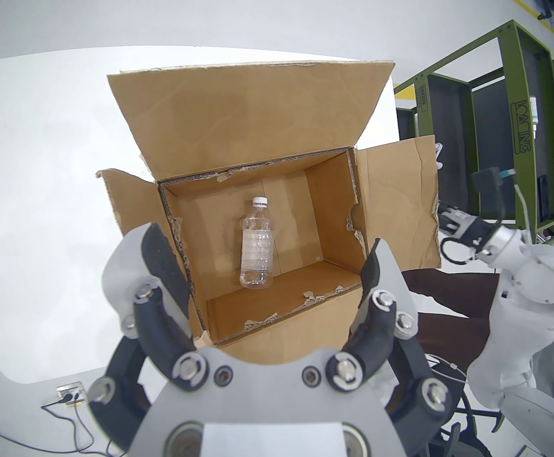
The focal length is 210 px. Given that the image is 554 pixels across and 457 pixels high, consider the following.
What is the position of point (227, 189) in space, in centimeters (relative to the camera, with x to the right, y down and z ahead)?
(-8.9, -8.6, 42.9)

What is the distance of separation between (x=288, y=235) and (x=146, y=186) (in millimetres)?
333

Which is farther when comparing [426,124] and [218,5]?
[218,5]

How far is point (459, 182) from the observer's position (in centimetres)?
99.1

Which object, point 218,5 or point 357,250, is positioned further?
point 218,5

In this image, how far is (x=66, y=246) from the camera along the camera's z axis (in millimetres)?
350

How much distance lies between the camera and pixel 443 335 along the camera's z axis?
0.693m

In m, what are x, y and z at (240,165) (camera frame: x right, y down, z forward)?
(-0.039, -0.090, 0.280)

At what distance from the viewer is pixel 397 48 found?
131.8cm

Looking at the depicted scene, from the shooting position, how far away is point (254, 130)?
0.239 m

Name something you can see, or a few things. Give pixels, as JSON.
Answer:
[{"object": "green rack", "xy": [497, 108]}]

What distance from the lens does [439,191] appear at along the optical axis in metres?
0.949

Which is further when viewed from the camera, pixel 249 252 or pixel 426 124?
pixel 426 124

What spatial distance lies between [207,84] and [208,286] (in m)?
0.359

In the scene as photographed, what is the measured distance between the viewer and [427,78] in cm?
79.0

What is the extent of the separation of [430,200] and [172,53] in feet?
1.796

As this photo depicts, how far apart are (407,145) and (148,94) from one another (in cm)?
36.0

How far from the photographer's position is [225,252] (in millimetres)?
437
